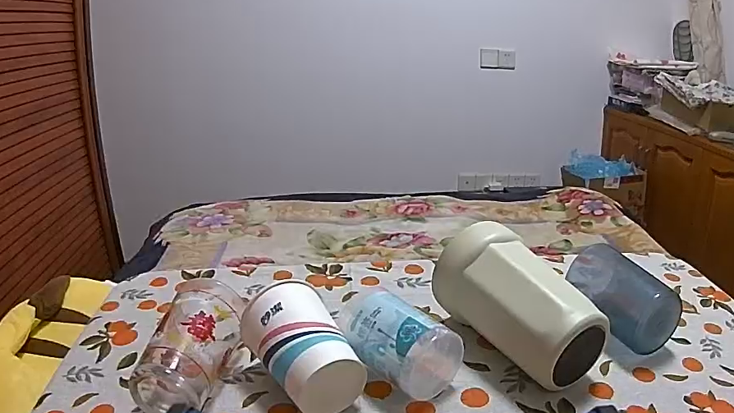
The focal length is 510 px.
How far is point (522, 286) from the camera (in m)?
0.361
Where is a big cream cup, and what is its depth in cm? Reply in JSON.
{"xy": [519, 315], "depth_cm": 34.9}
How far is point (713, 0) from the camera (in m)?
1.727
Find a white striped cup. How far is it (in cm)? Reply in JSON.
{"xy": [305, 348], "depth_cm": 31.8}
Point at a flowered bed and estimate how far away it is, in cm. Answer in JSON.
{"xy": [400, 221], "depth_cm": 141.5}
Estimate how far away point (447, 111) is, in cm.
225.0
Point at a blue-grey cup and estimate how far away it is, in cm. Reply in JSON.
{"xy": [626, 295], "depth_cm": 39.3}
